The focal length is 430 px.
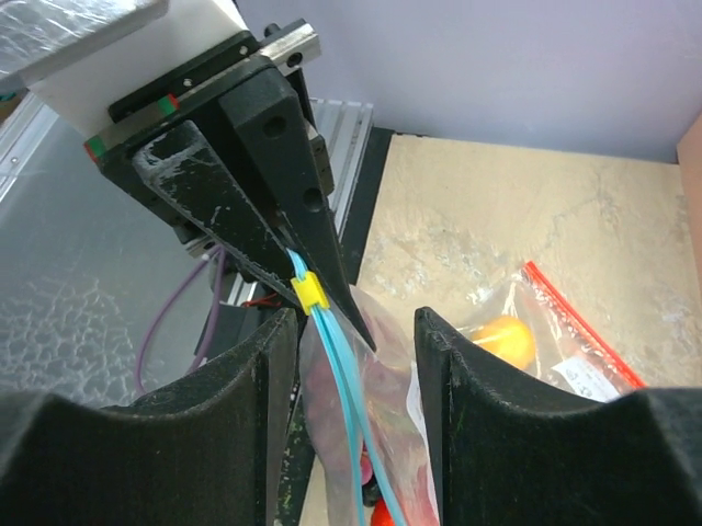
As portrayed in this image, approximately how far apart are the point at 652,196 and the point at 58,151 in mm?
851

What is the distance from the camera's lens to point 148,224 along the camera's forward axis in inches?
22.83

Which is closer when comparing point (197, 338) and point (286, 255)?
point (286, 255)

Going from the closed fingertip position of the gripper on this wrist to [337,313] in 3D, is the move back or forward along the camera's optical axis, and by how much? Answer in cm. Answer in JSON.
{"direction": "forward", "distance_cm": 3.1}

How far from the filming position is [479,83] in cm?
56.7

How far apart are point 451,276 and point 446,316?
0.051m

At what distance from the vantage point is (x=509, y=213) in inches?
21.62

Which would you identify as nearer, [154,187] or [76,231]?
[154,187]

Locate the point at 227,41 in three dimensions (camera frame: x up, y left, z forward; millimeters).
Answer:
(69, 40, 130)

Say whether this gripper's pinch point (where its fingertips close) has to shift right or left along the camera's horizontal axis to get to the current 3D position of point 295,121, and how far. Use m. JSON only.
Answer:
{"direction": "left", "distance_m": 0.018}

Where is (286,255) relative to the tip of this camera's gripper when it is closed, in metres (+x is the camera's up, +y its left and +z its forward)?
(0.021, 0.026, 0.013)

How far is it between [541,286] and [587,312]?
0.185 feet

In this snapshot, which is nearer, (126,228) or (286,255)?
(286,255)

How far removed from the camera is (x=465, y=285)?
1.669ft

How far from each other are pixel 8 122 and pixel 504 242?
79.7 cm

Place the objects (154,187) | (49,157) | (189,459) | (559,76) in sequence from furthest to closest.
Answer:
1. (49,157)
2. (559,76)
3. (154,187)
4. (189,459)

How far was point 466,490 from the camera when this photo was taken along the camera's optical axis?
76 millimetres

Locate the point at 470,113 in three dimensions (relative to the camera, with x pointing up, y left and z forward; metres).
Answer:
(0.222, -0.159, 0.611)

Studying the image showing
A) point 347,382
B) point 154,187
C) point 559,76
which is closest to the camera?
point 154,187

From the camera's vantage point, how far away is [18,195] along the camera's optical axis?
0.623 metres

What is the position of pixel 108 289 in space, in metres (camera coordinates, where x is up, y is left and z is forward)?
(-0.027, 0.316, 0.538)

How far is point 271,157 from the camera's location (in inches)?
5.39

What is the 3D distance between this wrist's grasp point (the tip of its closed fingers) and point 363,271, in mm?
380

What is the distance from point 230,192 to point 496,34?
1.601 ft

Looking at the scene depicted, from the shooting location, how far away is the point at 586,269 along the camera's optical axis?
0.504m

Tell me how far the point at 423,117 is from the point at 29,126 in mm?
633

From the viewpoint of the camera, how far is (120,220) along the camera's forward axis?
1.926 feet
